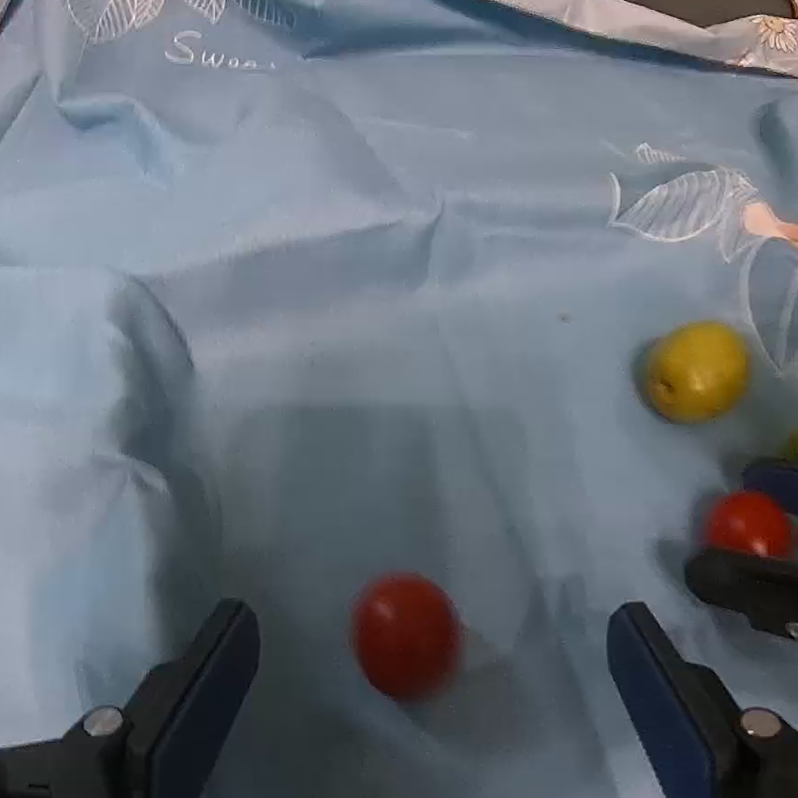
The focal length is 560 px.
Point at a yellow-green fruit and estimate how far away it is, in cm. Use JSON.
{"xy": [694, 365], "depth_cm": 16.7}
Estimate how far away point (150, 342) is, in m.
0.15
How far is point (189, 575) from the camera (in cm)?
11.9
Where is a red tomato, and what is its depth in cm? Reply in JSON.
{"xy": [402, 624], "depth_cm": 11.7}
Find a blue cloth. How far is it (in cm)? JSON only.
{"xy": [286, 263], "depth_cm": 16.9}
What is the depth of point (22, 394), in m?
0.12
